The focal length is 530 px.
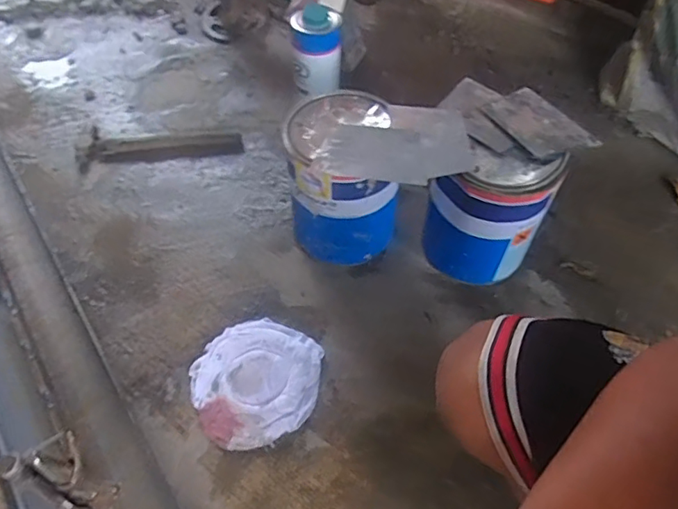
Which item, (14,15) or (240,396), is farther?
(14,15)

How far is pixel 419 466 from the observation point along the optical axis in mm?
657

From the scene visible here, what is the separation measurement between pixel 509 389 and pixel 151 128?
2.790 ft

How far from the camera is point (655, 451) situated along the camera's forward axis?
0.246 metres

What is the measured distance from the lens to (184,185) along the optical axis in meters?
0.906

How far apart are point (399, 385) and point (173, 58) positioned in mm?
807

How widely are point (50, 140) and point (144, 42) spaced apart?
314 millimetres

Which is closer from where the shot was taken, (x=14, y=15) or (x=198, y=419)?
(x=198, y=419)

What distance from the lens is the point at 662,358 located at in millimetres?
268

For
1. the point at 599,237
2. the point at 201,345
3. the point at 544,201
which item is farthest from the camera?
the point at 599,237

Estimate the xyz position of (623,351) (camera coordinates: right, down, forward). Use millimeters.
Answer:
(177, 60, 333)

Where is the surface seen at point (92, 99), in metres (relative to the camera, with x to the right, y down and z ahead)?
(-0.465, -0.293, 1.008)

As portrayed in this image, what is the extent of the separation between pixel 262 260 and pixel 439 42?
64.9cm

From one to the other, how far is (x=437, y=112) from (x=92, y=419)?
0.592 meters

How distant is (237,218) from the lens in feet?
2.868

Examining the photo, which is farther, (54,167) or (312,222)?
(54,167)

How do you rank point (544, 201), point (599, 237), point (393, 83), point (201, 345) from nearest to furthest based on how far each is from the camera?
point (544, 201) → point (201, 345) → point (599, 237) → point (393, 83)

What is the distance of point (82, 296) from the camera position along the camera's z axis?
776mm

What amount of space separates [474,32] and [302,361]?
830 millimetres

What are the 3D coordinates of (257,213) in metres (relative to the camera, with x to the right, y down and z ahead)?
(-0.135, -0.068, 0.882)

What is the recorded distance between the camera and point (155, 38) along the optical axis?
1121 mm

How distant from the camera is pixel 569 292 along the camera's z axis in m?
0.803

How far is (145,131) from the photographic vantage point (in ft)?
3.177
